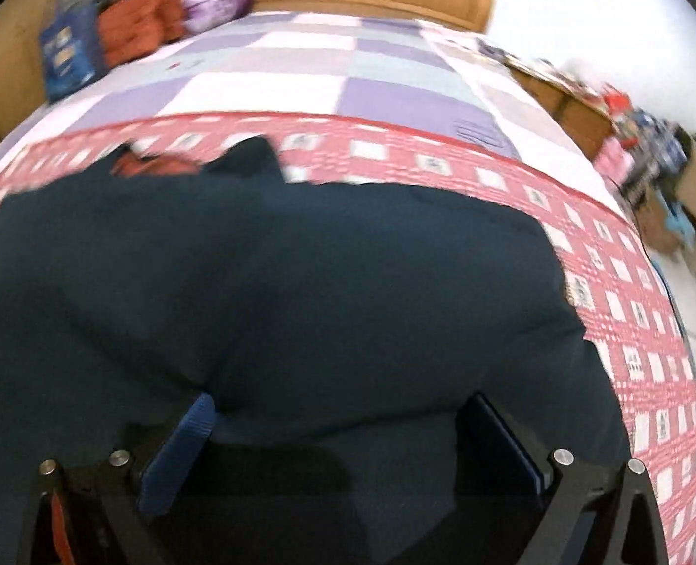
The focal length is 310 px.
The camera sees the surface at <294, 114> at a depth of 36 cm.
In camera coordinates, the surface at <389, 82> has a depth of 49 cm.
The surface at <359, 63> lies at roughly 56 cm from the camera.
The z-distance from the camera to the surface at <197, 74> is 48 cm.
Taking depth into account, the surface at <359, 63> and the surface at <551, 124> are 52 cm apart.
